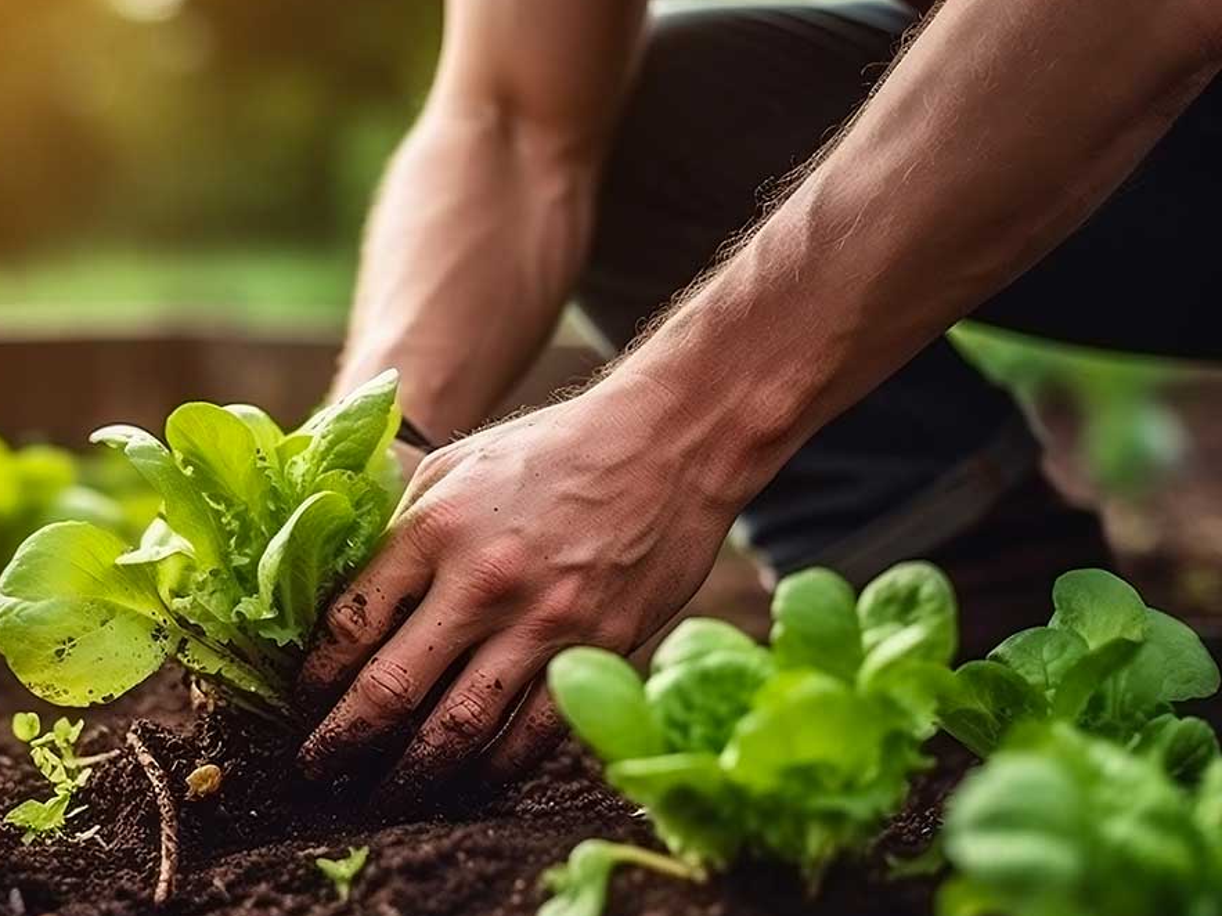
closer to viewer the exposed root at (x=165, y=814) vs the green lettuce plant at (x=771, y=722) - The green lettuce plant.
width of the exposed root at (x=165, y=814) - 0.6 cm.
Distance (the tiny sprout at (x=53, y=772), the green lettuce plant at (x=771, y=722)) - 30.2 cm.
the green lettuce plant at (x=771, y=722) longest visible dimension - 12.6 cm.
